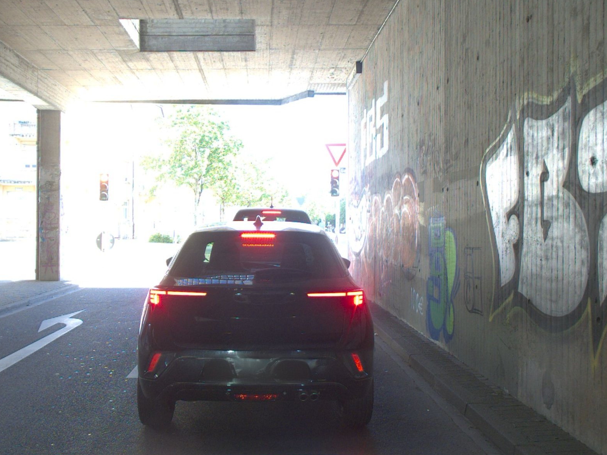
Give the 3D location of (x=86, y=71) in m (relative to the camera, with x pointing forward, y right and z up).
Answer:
(13.86, -4.86, 3.34)

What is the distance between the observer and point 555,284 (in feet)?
15.6

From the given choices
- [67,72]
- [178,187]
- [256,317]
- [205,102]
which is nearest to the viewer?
[256,317]

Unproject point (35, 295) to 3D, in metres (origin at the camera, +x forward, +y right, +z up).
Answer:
(12.34, -5.34, -1.28)

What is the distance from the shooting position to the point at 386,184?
1106 centimetres

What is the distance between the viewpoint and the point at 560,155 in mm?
4737

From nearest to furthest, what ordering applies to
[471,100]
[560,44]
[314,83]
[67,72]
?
[560,44] < [471,100] < [67,72] < [314,83]

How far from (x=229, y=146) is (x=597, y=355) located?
54.8 meters

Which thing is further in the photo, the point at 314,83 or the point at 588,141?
the point at 314,83

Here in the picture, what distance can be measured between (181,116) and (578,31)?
51775 mm

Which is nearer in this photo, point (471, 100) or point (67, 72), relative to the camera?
point (471, 100)

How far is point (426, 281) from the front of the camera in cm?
847

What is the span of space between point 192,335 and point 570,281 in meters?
2.73

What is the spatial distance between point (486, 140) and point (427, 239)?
2.41m

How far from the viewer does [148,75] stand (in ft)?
47.2

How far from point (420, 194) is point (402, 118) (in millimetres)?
1664

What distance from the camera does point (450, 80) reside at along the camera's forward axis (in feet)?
24.0

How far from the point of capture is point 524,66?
5446 mm

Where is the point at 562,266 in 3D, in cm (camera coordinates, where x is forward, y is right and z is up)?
(467, 191, -27)

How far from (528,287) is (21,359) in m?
5.40

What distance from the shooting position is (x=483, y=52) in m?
6.32

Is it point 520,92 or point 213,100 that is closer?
point 520,92

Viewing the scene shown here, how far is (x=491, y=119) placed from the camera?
6.13m
